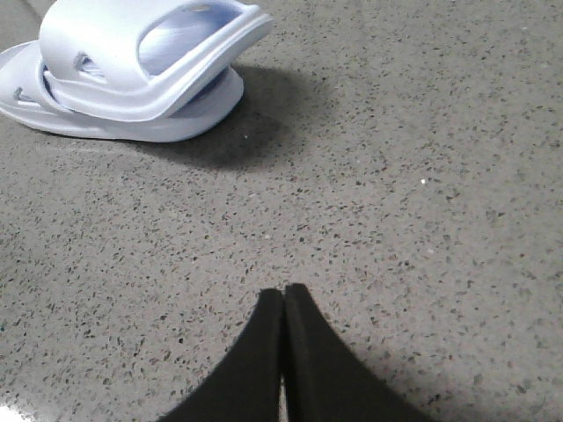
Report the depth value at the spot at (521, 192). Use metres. About 0.194 m.
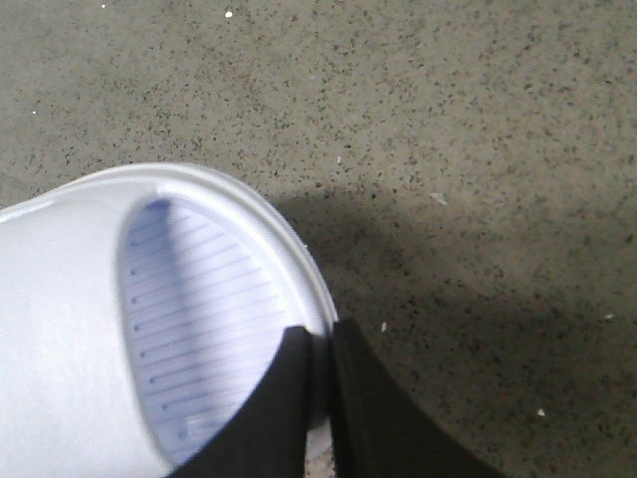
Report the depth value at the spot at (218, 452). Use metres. About 0.067 m.
